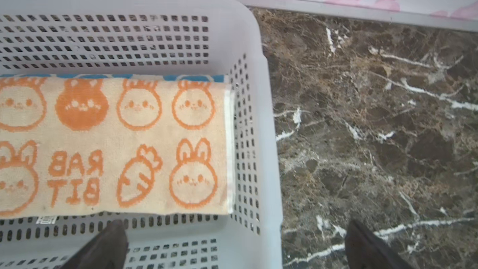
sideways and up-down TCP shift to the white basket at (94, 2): left: 13.1 cm / up: 7.1 cm
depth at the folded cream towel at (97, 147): 24.0 cm
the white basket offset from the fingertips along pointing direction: 17.6 cm
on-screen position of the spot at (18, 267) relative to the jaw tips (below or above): below
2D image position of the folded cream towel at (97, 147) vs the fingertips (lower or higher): higher
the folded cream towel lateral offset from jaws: left: 14.1 cm
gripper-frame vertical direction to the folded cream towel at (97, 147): down
